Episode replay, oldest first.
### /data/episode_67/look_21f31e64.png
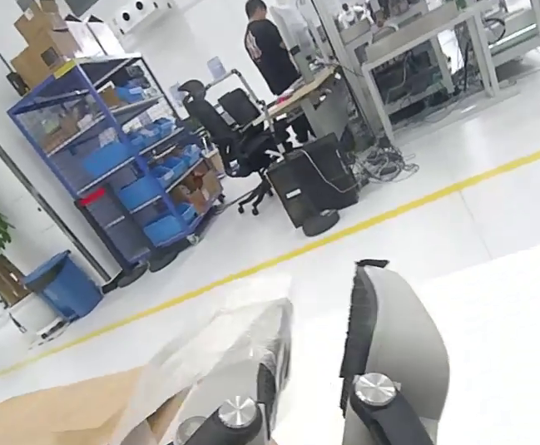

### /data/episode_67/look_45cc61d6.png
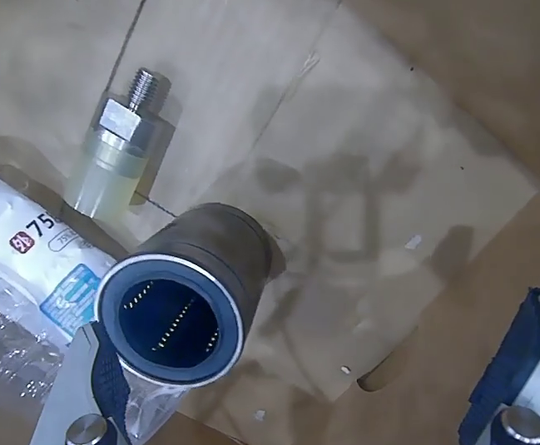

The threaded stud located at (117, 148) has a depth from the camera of 18cm.
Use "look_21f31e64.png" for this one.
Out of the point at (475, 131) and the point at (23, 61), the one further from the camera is the point at (23, 61).
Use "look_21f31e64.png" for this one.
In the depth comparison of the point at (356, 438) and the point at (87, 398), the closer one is the point at (356, 438).
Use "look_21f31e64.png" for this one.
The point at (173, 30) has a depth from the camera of 559cm.
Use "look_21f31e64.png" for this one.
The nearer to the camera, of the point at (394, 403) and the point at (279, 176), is the point at (394, 403).
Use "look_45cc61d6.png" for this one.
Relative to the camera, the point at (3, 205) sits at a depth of 18cm.
